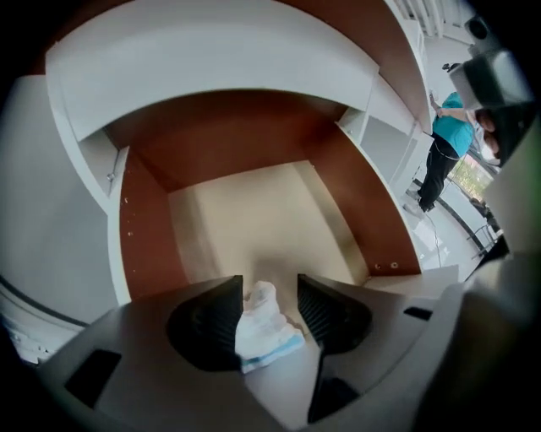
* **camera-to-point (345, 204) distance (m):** 0.21
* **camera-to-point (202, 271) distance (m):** 0.14
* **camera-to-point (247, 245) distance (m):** 0.16
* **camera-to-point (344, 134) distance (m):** 0.16
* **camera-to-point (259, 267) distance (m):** 0.16
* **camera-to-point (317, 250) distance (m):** 0.18
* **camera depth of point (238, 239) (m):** 0.16
